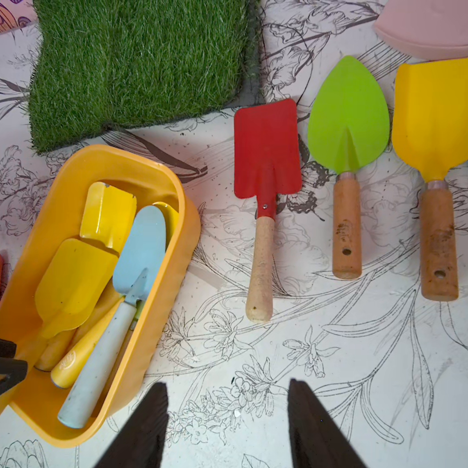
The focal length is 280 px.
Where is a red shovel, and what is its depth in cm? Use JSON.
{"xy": [266, 125], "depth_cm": 28.0}
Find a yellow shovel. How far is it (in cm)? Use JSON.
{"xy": [444, 91], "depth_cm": 22.9}
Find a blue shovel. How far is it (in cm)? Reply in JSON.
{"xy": [140, 262], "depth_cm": 28.4}
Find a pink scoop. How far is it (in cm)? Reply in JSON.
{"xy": [435, 29], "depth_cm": 25.7}
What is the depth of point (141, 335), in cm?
22.9
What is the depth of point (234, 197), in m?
0.29
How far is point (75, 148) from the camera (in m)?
0.39
